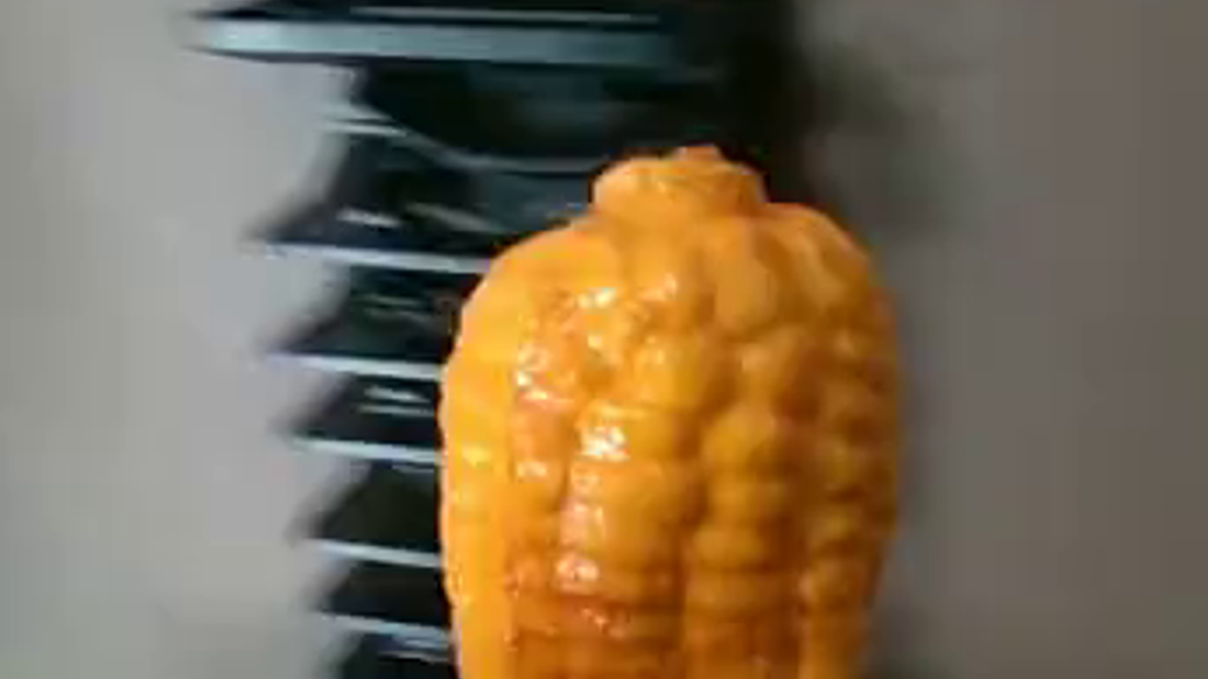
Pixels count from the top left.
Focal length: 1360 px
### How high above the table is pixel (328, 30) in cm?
6.2 centimetres

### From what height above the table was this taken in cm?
34.7 centimetres

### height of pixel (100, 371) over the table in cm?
0.0 centimetres

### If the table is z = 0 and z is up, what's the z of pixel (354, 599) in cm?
7.1 centimetres

